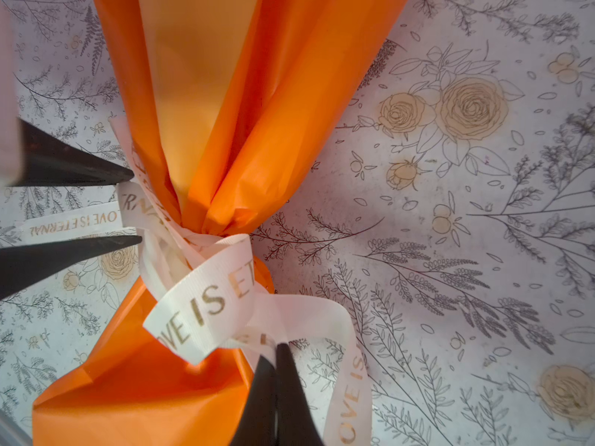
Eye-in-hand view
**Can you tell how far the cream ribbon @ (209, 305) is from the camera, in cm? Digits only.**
8.4

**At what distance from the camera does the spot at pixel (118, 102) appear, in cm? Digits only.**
21.9

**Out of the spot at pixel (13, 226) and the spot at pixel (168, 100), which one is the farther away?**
spot at pixel (13, 226)

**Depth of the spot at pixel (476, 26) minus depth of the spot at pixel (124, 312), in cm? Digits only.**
3.6

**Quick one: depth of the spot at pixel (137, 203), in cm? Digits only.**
12.0

